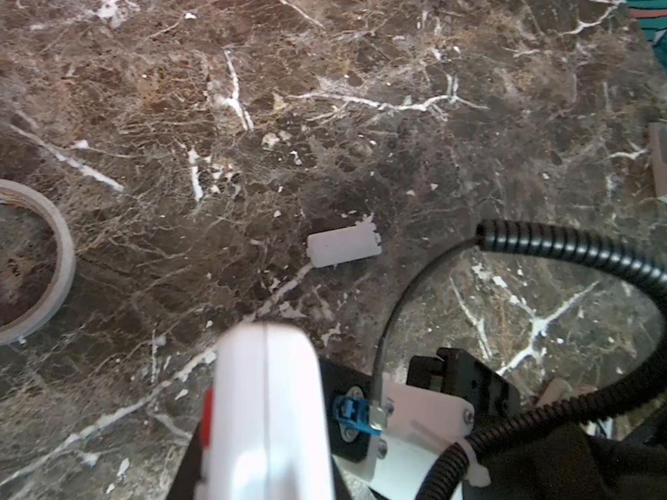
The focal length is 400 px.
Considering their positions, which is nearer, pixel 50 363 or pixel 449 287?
pixel 50 363

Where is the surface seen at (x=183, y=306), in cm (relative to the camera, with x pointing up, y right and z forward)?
(-3.6, -10.4, 26.6)

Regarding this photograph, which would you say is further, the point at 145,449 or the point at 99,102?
the point at 99,102

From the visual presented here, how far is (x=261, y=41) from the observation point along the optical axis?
0.337 metres

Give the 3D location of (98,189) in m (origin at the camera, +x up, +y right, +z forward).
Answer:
(0.039, -0.163, 0.250)

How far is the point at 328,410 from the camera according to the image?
0.598ft

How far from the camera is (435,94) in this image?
42.2cm

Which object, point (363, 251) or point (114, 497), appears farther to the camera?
point (363, 251)

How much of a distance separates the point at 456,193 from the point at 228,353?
1.208 ft

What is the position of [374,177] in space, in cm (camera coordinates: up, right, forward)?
(6.2, 3.3, 36.5)

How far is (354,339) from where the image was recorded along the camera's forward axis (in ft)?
1.065

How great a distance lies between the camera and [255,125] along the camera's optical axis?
31.8 centimetres

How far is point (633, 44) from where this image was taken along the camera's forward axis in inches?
24.27

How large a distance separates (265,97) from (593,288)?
372 millimetres

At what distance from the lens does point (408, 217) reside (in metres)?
0.374

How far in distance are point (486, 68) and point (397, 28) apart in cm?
11.4

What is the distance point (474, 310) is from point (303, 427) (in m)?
0.345

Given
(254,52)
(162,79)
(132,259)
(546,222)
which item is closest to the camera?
(132,259)

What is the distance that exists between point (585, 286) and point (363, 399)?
0.359m

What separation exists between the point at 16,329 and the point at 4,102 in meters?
0.148

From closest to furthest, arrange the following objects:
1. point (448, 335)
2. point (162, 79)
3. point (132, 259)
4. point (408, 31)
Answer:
point (132, 259) → point (162, 79) → point (448, 335) → point (408, 31)

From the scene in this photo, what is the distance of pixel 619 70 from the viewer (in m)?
0.584

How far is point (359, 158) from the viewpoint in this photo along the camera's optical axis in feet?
1.185
